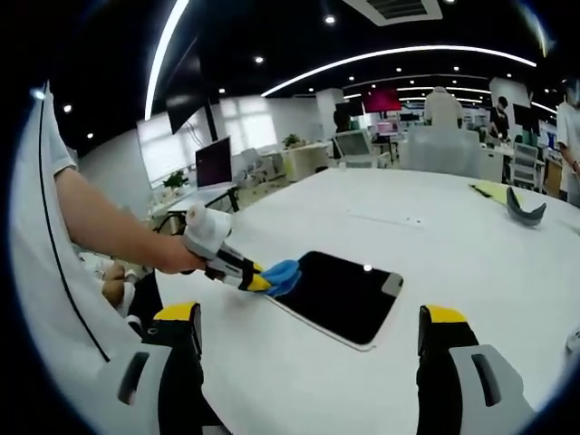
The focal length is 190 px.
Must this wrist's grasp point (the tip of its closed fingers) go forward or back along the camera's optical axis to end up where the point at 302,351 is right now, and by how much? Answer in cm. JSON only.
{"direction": "forward", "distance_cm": 9.8}

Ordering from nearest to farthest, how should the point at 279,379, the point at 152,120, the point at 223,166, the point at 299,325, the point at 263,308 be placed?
the point at 279,379, the point at 299,325, the point at 263,308, the point at 223,166, the point at 152,120

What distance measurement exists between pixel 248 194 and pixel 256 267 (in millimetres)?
3722

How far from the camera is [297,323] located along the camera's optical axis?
0.903 feet

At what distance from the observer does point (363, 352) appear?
0.202 m

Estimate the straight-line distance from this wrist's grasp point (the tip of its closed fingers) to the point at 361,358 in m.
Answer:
0.158

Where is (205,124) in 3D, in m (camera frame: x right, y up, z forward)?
(-2.286, 2.284, 3.645)

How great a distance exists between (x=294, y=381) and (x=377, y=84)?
266.12 inches

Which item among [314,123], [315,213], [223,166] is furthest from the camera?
[314,123]

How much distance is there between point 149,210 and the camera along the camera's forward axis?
167.7 centimetres

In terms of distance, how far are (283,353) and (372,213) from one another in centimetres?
46.5

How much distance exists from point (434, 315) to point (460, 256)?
34.6 centimetres

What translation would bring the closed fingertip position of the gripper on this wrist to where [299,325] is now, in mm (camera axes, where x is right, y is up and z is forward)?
(-16, -109, 142)

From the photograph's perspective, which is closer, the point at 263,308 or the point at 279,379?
the point at 279,379

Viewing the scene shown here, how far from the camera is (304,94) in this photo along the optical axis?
5.357 metres

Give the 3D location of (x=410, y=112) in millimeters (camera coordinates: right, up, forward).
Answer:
(3528, 3570, 4777)

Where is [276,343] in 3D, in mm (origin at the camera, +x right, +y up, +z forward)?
(-39, -184, 243)

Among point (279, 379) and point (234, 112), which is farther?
point (234, 112)

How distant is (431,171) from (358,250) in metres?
0.832

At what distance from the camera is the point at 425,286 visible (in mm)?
270

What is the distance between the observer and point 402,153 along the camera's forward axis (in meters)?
2.286

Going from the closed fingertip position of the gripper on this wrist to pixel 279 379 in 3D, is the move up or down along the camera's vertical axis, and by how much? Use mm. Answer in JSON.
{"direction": "down", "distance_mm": 154}

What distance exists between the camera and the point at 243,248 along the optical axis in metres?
0.530

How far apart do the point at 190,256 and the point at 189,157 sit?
14.213ft

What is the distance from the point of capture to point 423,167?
884mm

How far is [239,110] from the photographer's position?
4.165 metres
